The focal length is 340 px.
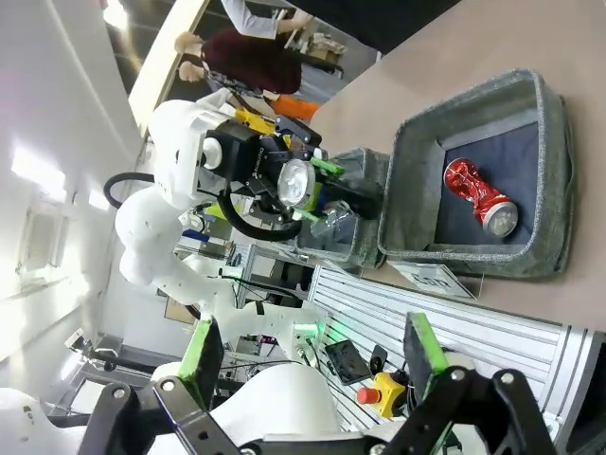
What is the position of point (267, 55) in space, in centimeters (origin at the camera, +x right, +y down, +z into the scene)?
(-23.8, -117.1, 203.9)

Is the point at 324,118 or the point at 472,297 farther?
the point at 324,118

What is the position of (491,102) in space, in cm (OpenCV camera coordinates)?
(25.2, -17.5, 38.8)

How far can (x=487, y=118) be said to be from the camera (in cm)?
43.1

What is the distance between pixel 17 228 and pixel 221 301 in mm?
2351

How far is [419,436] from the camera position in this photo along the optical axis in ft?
0.244

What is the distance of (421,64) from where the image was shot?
2.182 feet

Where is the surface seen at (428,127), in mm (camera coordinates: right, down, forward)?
(205, -174, 519)

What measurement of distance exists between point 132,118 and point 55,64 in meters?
2.765

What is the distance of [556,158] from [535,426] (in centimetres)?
31.6

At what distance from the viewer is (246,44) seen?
1.963 metres

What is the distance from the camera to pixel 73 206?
3.265 meters

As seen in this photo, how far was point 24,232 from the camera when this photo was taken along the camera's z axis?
2.227 m

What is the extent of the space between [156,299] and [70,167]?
9.571ft

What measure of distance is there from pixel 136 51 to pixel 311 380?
5.222 metres

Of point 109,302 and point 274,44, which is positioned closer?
point 274,44

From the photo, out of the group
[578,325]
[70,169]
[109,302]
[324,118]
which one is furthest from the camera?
[109,302]

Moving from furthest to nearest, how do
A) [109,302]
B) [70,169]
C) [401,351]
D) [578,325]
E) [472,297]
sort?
[109,302], [70,169], [401,351], [472,297], [578,325]

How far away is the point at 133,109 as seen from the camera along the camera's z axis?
184.67 inches

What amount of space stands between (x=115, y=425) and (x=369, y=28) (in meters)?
0.996

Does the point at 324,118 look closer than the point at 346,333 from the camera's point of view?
No

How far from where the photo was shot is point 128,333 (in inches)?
200.99

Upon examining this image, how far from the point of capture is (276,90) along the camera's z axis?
2.285 m
